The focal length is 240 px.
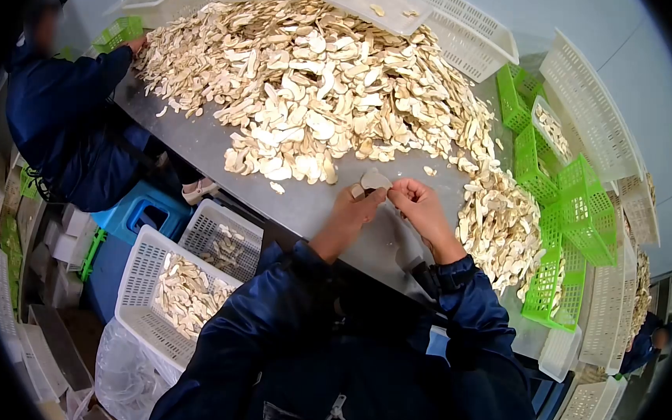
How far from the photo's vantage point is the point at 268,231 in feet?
1.660

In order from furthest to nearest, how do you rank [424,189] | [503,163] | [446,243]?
[503,163]
[424,189]
[446,243]

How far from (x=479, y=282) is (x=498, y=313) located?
0.236ft

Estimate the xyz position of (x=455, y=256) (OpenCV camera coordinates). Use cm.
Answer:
(18.3, 7.2, 33.0)

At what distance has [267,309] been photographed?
1.088 ft

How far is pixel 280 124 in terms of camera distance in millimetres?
420

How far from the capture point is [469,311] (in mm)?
312

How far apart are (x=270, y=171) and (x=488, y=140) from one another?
55.9cm

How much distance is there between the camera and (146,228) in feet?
2.151

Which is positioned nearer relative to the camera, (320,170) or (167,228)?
(320,170)

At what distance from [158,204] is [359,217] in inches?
36.18

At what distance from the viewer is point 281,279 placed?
1.141 ft

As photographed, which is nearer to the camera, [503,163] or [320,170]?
[320,170]

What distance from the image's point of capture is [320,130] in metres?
0.433

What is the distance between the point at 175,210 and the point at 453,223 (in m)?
1.114

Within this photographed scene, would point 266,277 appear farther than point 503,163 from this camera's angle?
No

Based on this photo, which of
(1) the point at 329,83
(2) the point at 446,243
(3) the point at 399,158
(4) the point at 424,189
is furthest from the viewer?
(3) the point at 399,158

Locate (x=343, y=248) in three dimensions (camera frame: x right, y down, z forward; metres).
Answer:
(0.012, 0.064, 0.399)

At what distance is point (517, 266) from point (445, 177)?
285 millimetres

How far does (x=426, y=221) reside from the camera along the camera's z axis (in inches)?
13.58

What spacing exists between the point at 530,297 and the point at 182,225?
1.414 meters

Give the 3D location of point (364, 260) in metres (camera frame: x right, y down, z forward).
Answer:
(0.052, 0.092, 0.427)

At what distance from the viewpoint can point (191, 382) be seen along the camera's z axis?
0.555 ft
